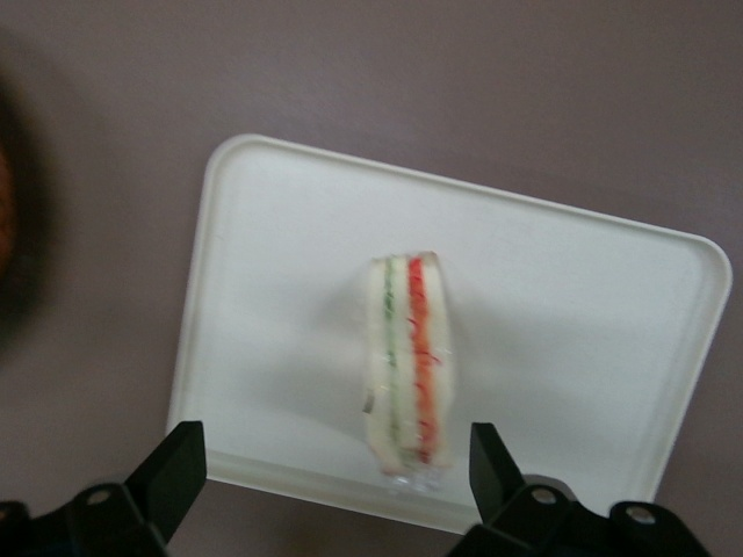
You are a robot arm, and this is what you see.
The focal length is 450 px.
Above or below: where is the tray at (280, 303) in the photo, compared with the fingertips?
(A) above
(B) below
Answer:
A
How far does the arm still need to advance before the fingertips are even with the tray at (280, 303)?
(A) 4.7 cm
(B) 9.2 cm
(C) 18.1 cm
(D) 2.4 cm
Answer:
C
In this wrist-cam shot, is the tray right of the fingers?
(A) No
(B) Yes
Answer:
A
